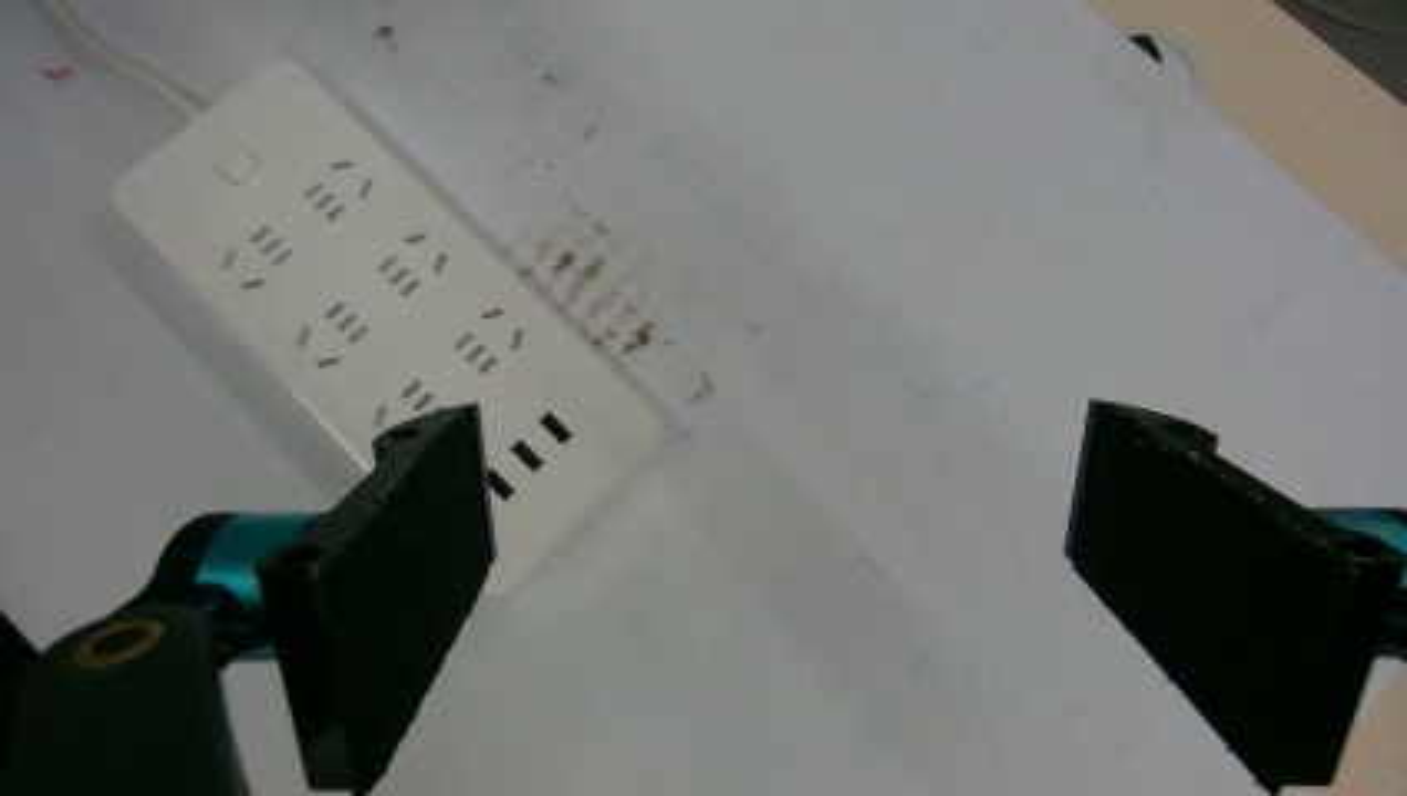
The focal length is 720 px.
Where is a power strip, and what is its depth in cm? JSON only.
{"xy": [356, 300], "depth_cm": 26.2}
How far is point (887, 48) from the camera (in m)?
0.324
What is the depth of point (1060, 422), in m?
0.292
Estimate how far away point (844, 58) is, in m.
0.322
